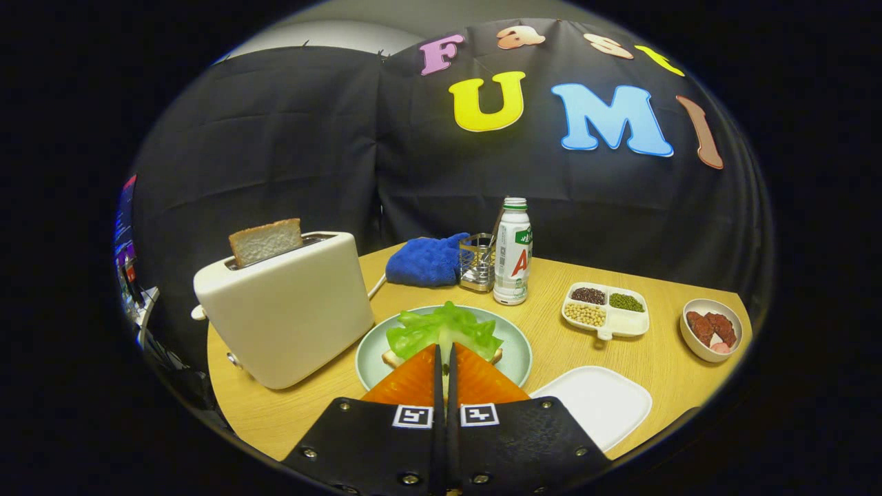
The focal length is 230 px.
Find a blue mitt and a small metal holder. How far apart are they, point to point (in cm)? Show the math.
Blue mitt: at (427, 260), depth ~ 46.7 cm
Small metal holder: at (477, 262), depth ~ 43.8 cm
Offset in the image plane ~ 9.9 cm
Depth offset = 46.7 - 43.8 = 2.9 cm
Distance = sqrt(offset in the image plane**2 + depth offset**2) = sqrt(9.9**2 + 2.9**2) = 10.3 cm
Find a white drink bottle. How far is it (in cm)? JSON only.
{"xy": [513, 251], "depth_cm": 35.2}
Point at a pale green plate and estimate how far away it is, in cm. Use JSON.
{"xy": [517, 344], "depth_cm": 25.7}
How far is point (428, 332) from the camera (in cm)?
16.4
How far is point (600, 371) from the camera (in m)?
0.190
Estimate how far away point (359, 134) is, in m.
0.866
